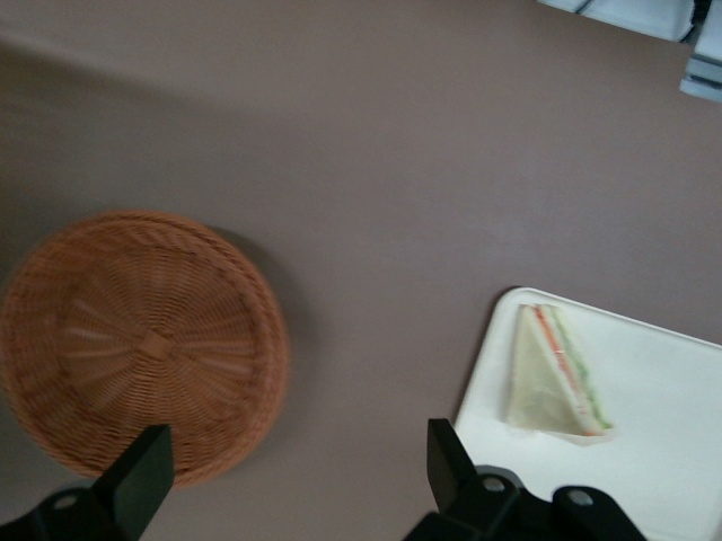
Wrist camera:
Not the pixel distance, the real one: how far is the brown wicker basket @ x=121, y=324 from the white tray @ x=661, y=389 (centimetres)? Approximately 63.5 cm
